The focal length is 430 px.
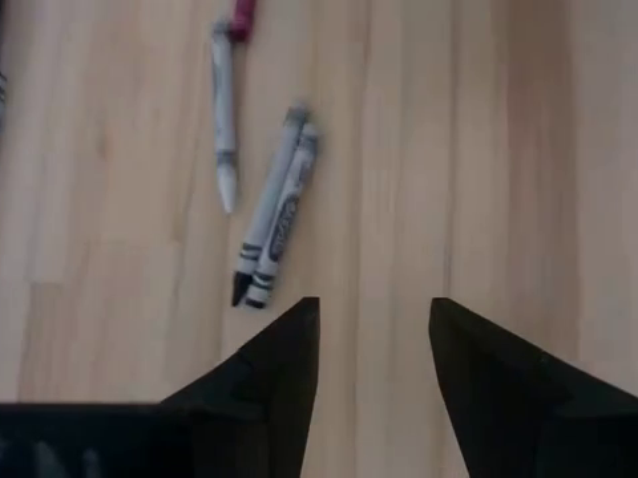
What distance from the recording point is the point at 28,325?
196 millimetres

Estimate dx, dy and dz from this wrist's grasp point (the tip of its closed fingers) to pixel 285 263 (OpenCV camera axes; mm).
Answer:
(-31, -10, 72)

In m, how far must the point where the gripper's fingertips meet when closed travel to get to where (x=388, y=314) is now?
0.06

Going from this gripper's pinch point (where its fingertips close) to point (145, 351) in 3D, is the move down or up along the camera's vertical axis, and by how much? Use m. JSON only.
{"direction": "down", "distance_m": 0.027}

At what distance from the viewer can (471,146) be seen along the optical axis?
175 mm

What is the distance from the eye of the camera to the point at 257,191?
188 millimetres

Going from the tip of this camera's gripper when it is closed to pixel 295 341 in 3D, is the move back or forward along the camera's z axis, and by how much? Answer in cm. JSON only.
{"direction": "back", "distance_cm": 3.1}

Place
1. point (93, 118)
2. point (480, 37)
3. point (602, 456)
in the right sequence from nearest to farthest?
point (602, 456) → point (480, 37) → point (93, 118)

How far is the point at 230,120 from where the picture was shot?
192 millimetres

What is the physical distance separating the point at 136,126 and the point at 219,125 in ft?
0.14

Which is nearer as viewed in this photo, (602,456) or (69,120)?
(602,456)

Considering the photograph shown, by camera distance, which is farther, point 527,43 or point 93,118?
point 93,118

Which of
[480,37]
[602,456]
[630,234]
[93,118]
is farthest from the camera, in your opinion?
[93,118]

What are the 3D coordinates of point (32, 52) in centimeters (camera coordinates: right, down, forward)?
(-14.0, -9.1, 21.8)

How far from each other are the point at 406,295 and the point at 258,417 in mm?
126

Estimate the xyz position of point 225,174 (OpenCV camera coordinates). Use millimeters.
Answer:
(-40, -27, 186)

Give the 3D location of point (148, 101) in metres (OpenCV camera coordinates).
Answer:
(-0.078, -0.063, 0.203)

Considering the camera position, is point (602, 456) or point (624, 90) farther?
point (624, 90)

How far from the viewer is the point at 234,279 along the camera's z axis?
0.582 feet

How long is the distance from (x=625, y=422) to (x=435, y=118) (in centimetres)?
15.4

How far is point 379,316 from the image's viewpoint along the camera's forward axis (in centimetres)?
17.1

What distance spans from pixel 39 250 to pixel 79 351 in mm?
50

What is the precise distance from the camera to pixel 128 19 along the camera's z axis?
0.694 feet

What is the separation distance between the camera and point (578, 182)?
165mm

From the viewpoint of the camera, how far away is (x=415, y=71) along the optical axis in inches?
7.24

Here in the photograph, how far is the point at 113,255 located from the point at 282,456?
0.16 meters

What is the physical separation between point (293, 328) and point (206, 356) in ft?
0.36
